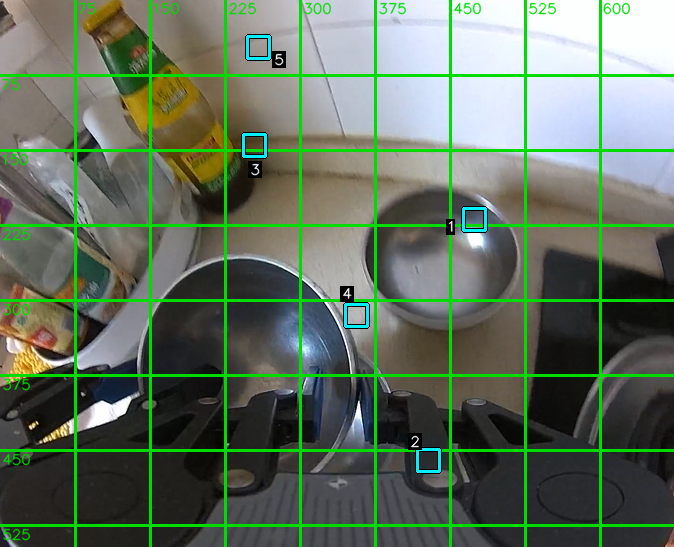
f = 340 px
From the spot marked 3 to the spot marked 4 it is 8.9 in.
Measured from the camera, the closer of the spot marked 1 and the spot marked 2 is the spot marked 2.
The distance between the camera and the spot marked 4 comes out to 11.3 in.
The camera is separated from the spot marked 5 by 10.1 in.
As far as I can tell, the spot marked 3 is 14.5 in from the camera.
